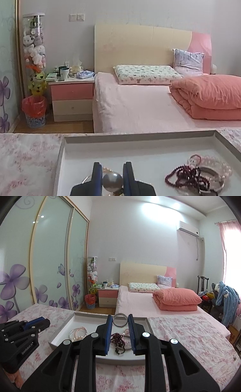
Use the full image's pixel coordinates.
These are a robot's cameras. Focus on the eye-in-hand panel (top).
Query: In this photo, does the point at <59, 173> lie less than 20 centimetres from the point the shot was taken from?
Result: No.
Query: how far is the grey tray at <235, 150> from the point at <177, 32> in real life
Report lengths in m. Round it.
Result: Somewhere around 2.17 metres.
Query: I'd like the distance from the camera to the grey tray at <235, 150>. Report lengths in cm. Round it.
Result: 33 centimetres, roughly.
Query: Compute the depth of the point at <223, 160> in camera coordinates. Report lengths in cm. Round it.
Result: Its depth is about 34 centimetres.
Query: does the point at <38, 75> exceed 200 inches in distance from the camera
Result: No.
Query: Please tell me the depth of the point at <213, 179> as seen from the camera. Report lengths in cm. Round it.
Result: Somewhere near 28 centimetres.
